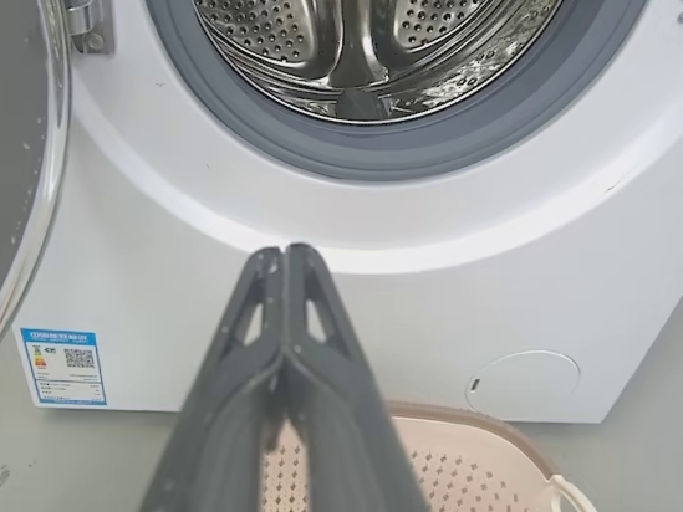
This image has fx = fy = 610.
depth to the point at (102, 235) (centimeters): 48.5
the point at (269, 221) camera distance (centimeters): 50.8
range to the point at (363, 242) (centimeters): 52.7
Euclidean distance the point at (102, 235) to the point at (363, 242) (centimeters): 21.7
